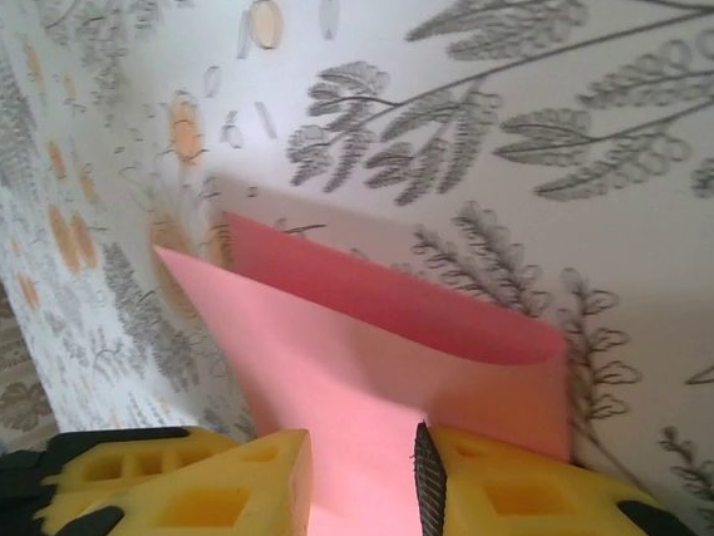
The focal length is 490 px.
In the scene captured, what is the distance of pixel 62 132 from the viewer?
0.21 m

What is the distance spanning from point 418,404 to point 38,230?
317 millimetres

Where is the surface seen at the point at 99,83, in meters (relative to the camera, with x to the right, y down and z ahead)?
(-0.087, -0.062, 0.164)

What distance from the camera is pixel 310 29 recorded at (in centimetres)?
8.7

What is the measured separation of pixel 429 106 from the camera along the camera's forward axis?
74mm

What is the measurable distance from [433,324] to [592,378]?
2.8 centimetres

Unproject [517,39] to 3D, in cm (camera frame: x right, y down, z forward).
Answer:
(2.0, -2.9, 6.1)

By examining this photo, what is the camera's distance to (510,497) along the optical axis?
0.235ft

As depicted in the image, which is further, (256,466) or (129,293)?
(129,293)

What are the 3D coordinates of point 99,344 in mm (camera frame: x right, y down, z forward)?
(-152, 45, 289)

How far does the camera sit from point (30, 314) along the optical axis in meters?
0.46

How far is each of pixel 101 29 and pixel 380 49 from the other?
4.61 inches

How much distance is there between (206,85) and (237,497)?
9.2 centimetres

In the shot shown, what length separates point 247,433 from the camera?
167mm

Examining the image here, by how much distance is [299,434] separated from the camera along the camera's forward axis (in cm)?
8.4

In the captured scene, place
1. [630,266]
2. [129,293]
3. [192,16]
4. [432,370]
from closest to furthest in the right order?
1. [630,266]
2. [432,370]
3. [192,16]
4. [129,293]

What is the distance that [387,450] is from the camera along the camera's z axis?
0.11 metres

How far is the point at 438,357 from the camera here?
8.3 cm

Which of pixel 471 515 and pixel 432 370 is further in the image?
pixel 432 370

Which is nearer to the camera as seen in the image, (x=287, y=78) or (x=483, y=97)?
(x=483, y=97)

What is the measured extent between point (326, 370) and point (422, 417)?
2.6cm

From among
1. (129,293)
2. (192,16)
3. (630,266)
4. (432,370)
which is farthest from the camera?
(129,293)

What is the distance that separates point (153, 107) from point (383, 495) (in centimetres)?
12.1
